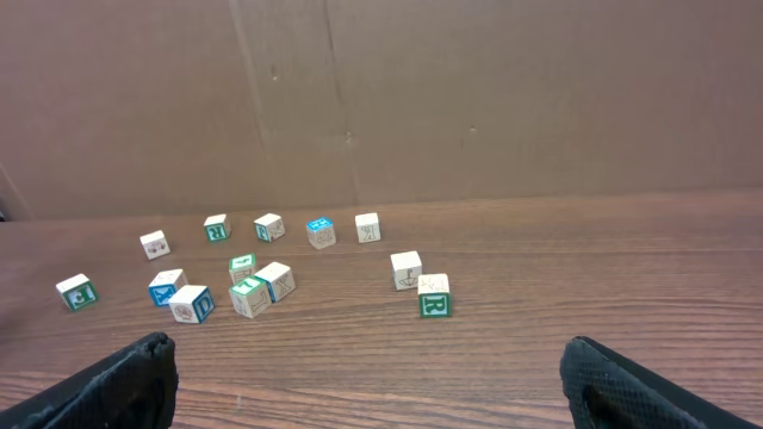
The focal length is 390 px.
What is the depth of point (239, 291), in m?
0.414
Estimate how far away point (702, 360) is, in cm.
29.7
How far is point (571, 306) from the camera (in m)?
0.370
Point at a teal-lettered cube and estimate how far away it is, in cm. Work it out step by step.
Pixel: (75, 290)
Opposite edges: (70, 278), (84, 306)
Size in the image = √((84 - 70)² + (306 - 278)²) = 31 px
Physical size ≈ 3.8 cm
Distance from the camera = focal length × physical size / size in the image = 390 × 3.8 / 31 = 47.8 cm
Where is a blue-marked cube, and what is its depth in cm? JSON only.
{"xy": [171, 280], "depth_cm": 45.6}
